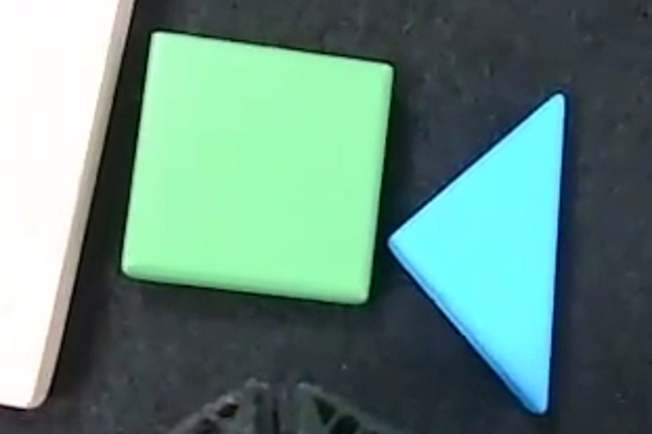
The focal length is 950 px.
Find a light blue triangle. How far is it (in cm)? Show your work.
Position in the image: (502, 250)
Endpoints: (388, 243), (556, 254)
Size in pixels = sqrt((556 - 388)**2 + (254 - 243)**2) = 168 px
Real size ~ 2.6 cm
Depth = focal length * real size / size in pixels = 950 * 2.6 / 168 = 14.7 cm
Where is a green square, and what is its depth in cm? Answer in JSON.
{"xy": [256, 166], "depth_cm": 14.2}
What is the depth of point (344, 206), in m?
0.143
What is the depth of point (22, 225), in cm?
14.3
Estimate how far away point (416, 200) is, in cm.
15.3
